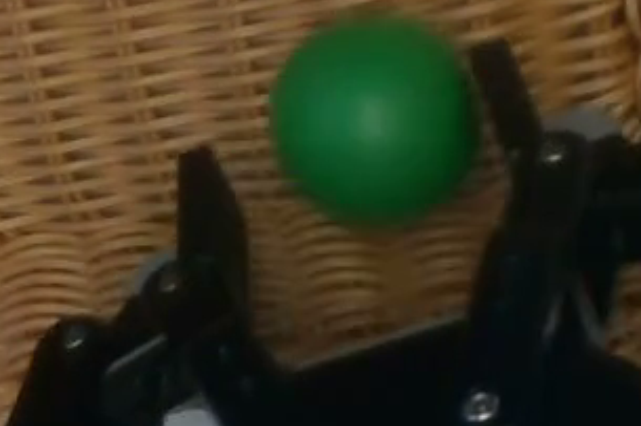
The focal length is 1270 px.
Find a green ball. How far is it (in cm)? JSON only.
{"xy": [373, 105], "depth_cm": 25.9}
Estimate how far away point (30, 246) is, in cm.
32.8
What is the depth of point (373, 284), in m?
0.289
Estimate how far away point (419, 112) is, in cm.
25.9
